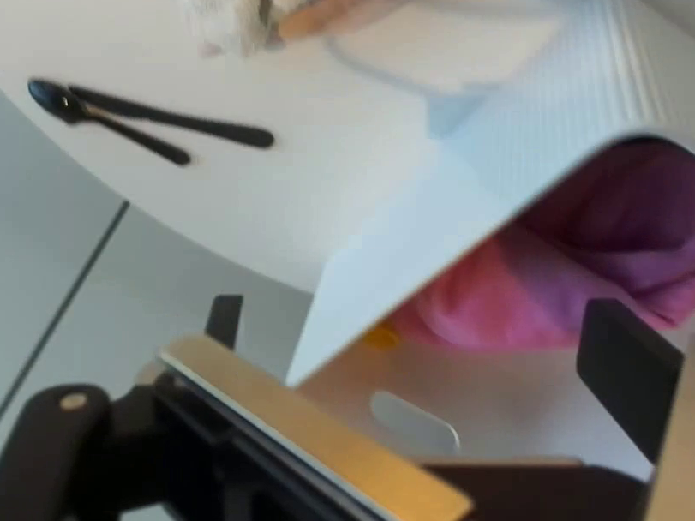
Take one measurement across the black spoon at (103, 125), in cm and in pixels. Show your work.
Real size ≈ 15.0 cm
Endpoints: (28, 86), (180, 165)
Apparent size = √((180 − 28)² + (165 − 86)²) = 171 px
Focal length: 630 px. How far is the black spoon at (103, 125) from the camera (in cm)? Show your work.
Distance = focal length × real size / apparent size = 630 × 15.0 / 171 = 55.3 cm
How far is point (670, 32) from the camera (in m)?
0.375
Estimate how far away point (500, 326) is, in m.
0.481
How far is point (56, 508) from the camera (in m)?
0.078
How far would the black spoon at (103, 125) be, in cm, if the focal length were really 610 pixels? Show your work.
Distance = focal length × real size / apparent size = 610 × 15.0 / 171 = 53.5 cm
